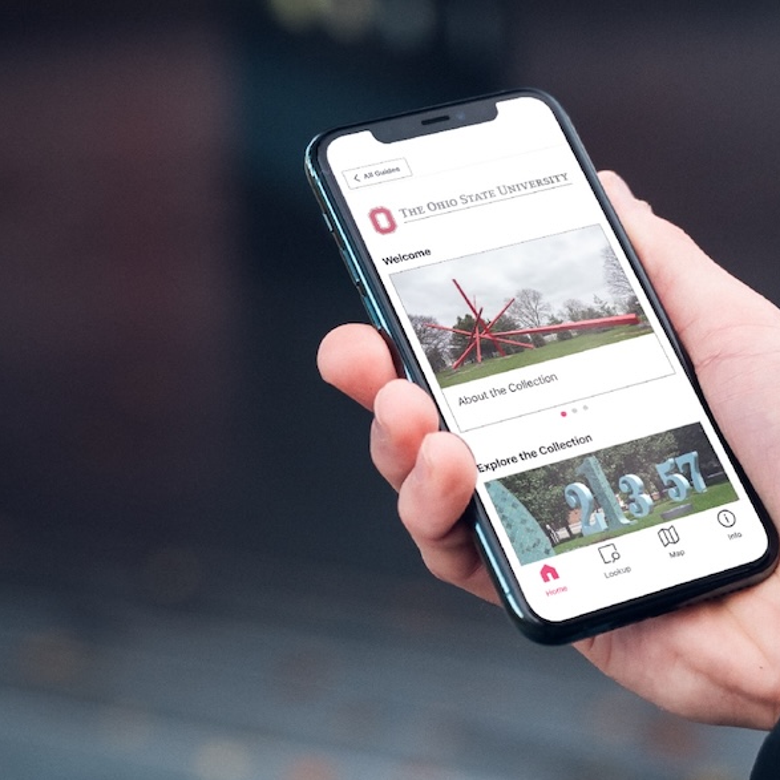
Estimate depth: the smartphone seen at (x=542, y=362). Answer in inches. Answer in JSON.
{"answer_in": 18.6}
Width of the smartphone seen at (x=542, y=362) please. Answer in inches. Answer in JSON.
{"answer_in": 2.5}
